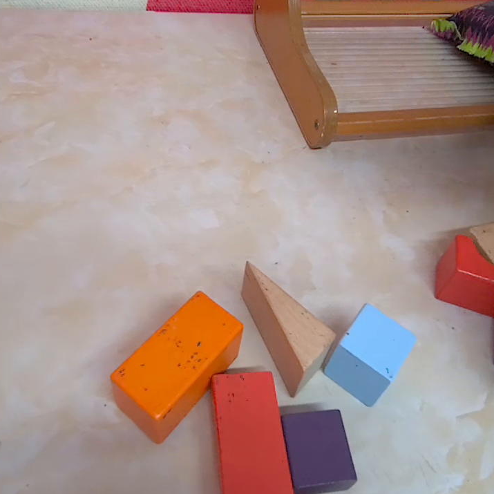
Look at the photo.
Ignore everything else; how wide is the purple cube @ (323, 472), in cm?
2.8 centimetres, roughly.
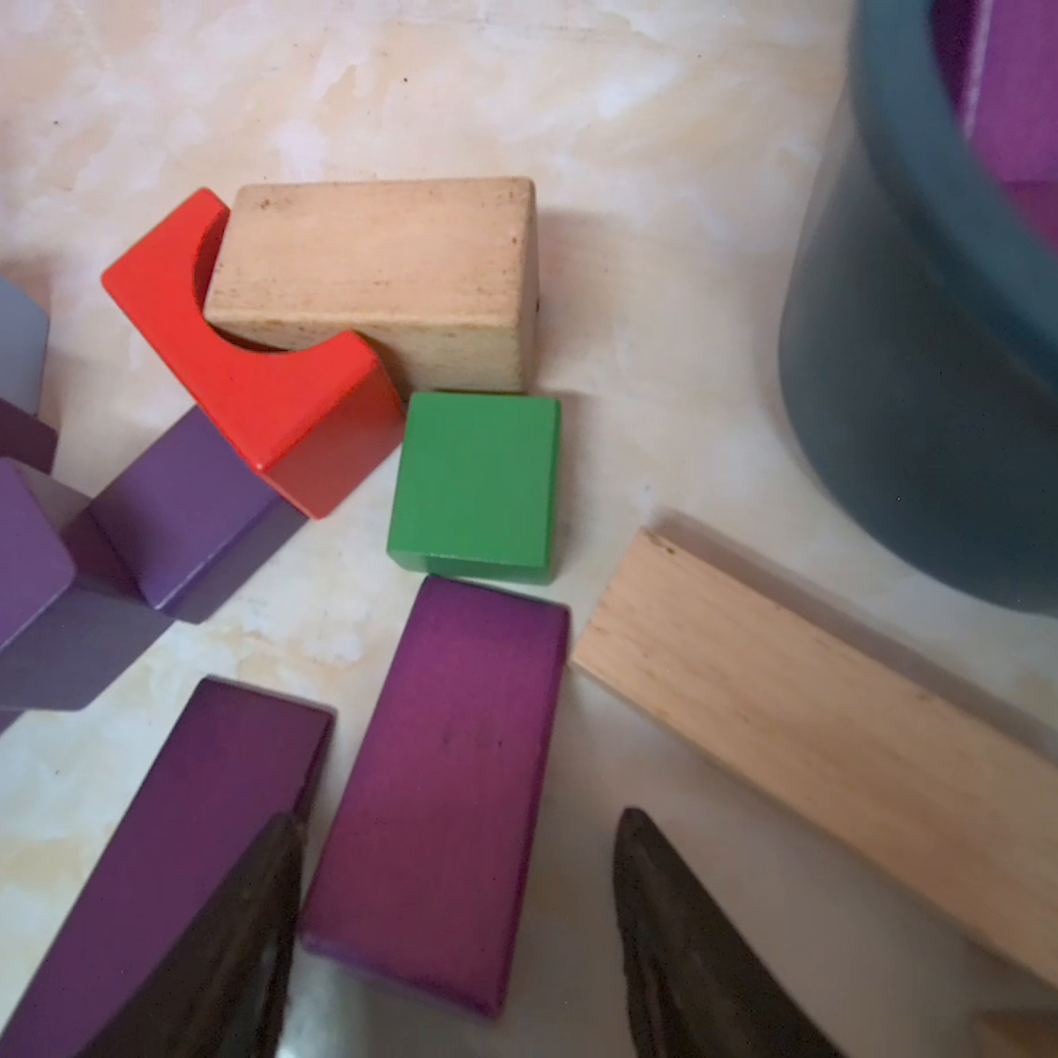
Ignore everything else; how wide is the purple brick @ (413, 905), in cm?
2.9 centimetres, roughly.
